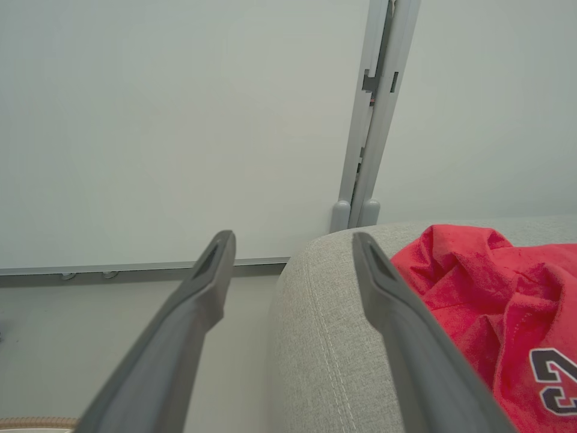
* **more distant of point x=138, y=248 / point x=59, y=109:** point x=138, y=248
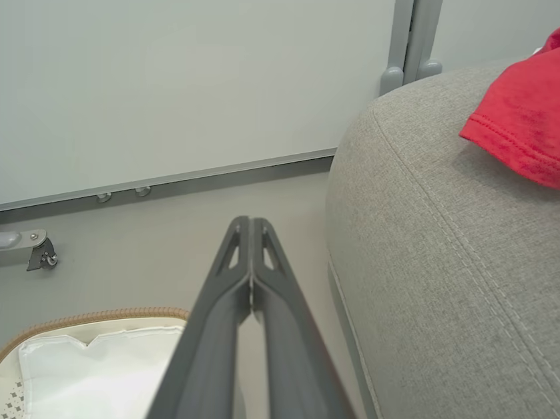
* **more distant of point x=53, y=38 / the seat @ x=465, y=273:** point x=53, y=38
